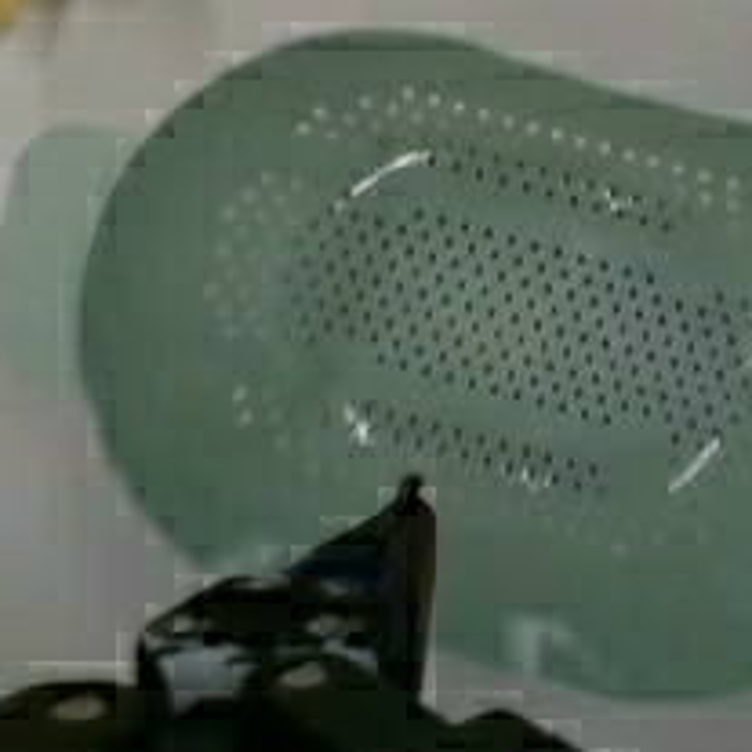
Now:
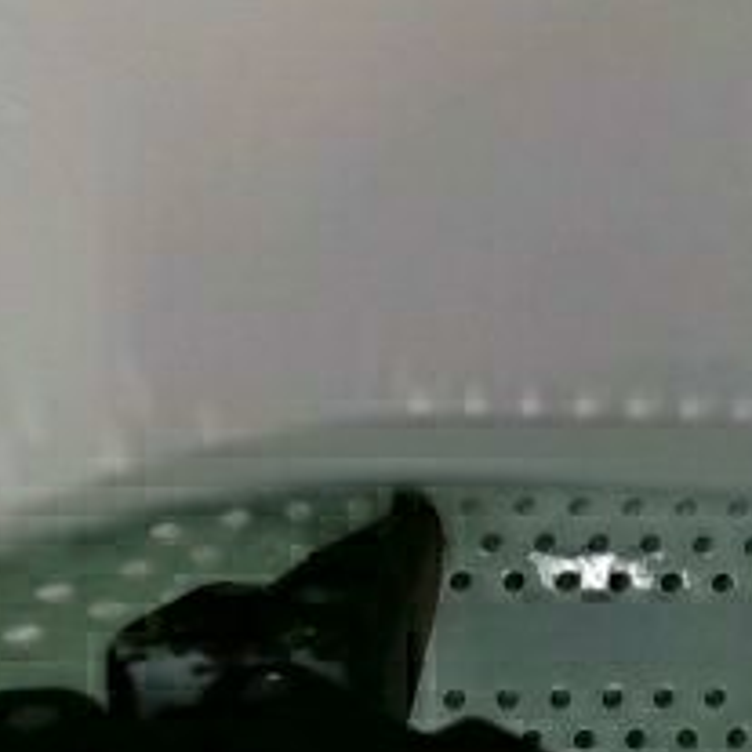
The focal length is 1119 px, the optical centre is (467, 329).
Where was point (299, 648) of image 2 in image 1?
on the gripper
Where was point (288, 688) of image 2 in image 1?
on the gripper
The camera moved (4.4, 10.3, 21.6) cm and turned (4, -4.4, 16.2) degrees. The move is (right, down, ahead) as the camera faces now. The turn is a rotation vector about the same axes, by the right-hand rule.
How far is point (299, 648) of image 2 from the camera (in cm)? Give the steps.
Same point in image 1: it moves with the camera, so can't triangulate
Estimated depth ≈ 11.1 cm
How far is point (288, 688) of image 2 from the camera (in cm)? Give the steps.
Same point in image 1: it moves with the camera, so can't triangulate
Estimated depth ≈ 9.8 cm
